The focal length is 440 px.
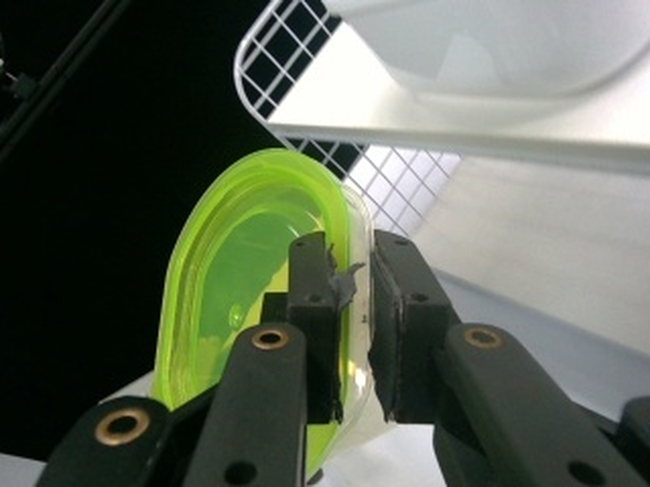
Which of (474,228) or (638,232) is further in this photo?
(474,228)

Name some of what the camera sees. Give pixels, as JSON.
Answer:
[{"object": "bowl", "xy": [236, 295]}]

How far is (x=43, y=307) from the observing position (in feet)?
3.389

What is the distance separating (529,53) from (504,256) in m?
0.245

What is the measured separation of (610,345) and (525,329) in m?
0.056

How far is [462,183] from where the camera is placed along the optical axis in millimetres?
436

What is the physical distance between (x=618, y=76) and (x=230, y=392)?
5.73 inches

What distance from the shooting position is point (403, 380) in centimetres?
8.0

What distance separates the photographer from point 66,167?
38.32 inches

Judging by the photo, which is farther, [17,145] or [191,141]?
[191,141]

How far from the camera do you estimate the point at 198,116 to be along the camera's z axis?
42.61 inches

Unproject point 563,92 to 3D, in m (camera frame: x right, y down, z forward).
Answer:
(0.077, -0.049, 0.144)

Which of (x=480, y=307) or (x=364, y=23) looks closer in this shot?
(x=364, y=23)

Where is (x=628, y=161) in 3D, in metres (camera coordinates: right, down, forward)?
(0.088, -0.024, 0.130)

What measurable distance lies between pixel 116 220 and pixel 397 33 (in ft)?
3.408

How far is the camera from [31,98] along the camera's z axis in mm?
897

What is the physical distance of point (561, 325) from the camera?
1.033 ft

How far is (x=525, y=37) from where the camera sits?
0.436 ft
